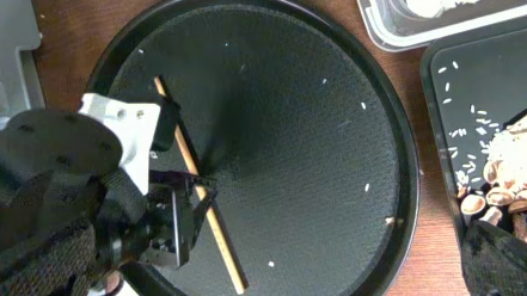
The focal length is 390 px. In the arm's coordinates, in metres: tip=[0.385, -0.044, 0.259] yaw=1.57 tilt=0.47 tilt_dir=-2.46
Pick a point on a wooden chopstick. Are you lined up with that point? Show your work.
Wooden chopstick: at (227, 254)
Spot straight below the gripper: (369, 117)
Offset right in the image ≈ -0.142 m
Offset up in the image ≈ -0.151 m
Image right, in the arm's axes = (cos(yaw), sin(yaw)) = (cos(1.57), sin(1.57)) = (0.001, 1.000)
Image up, in the arm's axes = (-sin(yaw), cos(yaw)) = (-1.000, 0.001)
Move = offset right × image right + offset up × image up = -0.142 × (0.001, 1.000) + (-0.151) × (-1.000, 0.001) = (0.151, -0.142) m
New position = tip + move = (0.385, -0.044) + (0.151, -0.142) = (0.536, -0.186) m
Distance to move = √(0.151² + (-0.142)²) = 0.207 m
Lined up (within 0.02 m)? 0.207 ≥ 0.02, so no
